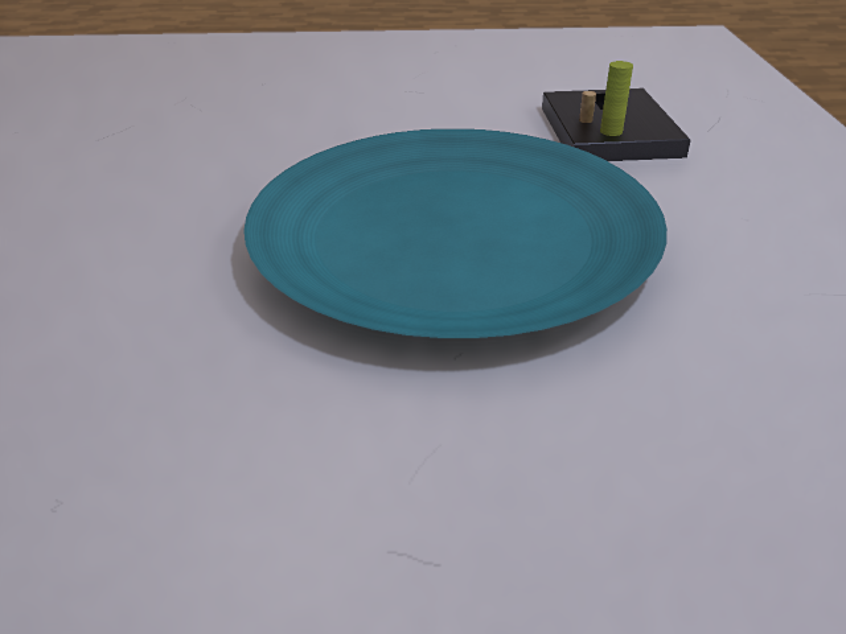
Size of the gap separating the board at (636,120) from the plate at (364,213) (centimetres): 1.0
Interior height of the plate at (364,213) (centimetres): 1.0
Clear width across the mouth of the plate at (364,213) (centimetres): 16.5
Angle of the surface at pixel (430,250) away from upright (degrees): 90
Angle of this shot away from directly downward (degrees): 53
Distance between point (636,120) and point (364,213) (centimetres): 15.9
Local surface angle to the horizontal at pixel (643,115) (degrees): 0
